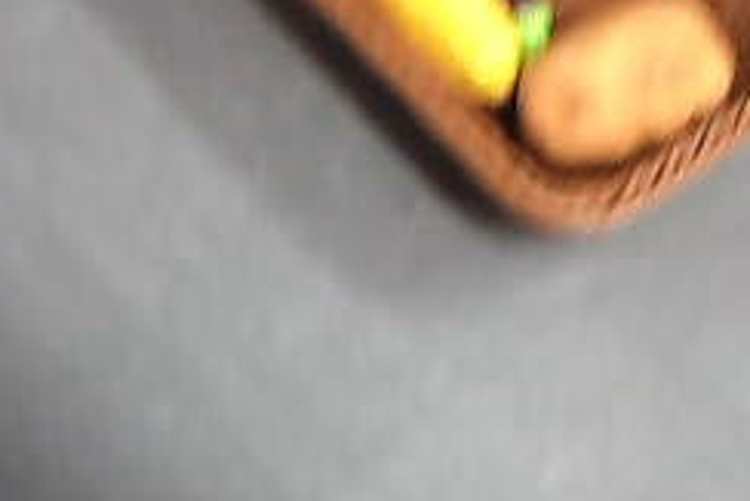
- the potato near (628, 75) grip opening: 5.4 cm
- the potato near (628, 75) z-depth: 53.0 cm
